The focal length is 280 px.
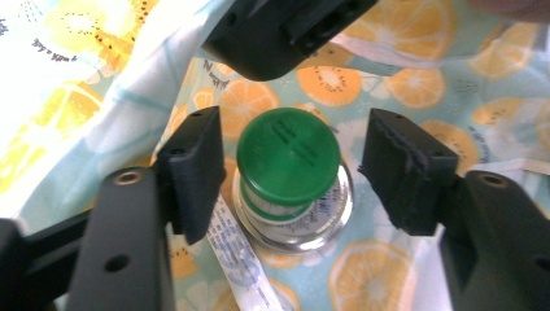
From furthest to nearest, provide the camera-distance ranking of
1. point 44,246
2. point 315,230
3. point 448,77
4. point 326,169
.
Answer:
1. point 448,77
2. point 315,230
3. point 326,169
4. point 44,246

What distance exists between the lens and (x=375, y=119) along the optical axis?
0.10m

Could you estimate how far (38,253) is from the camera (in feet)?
0.21

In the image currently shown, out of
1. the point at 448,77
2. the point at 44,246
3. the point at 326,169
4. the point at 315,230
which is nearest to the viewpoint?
the point at 44,246

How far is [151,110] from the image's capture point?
82mm

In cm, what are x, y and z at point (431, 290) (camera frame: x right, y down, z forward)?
(9.2, 8.0, 16.4)

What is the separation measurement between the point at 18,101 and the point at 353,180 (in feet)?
0.75

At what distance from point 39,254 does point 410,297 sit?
0.568 feet

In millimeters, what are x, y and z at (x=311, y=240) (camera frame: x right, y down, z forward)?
(20, 45, 151)

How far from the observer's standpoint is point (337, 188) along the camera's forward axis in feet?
0.52

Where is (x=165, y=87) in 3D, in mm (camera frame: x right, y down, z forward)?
(-31, -19, 79)

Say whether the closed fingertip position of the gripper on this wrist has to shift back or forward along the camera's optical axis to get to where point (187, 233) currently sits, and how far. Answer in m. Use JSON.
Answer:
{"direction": "back", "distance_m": 0.025}

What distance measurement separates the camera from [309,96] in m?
0.21

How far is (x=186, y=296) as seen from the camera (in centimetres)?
15.3

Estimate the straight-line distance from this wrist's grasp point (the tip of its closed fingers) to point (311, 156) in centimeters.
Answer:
1.1

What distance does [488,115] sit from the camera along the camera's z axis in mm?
203

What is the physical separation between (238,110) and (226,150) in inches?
1.25

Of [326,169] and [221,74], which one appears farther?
[221,74]

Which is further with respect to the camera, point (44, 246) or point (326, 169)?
point (326, 169)

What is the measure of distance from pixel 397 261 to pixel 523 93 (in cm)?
14.3

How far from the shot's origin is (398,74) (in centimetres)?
22.0

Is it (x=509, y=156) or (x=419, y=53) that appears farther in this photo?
(x=509, y=156)

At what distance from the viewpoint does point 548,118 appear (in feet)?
0.60

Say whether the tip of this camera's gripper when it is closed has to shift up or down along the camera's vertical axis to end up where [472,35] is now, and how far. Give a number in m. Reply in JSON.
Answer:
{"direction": "up", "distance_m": 0.044}

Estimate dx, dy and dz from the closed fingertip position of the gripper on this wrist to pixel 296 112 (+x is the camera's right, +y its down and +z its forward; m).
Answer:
(0.004, -0.012, 0.002)

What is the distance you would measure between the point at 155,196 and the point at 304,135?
6.0 centimetres

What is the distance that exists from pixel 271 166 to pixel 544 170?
198mm
